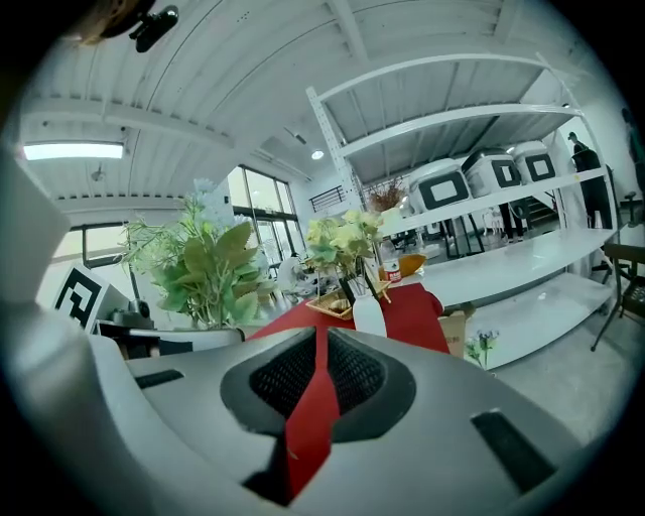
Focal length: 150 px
Could you estimate how far the vase @ (370, 313) is from the camera?
Answer:
11.1in
Could you estimate how far the point at (314, 191) is from the camera?
Answer:
258.0in
Could you estimate how far the point at (442, 292) is from the camera?
Answer:
24.7in
Could you estimate how far the point at (300, 136) is from the camera?
Answer:
164.9in
Could you estimate how far the point at (369, 314) is from the camera?
Answer:
11.2in
Could you estimate how far the point at (287, 185) is from the camera?
Answer:
253.5in
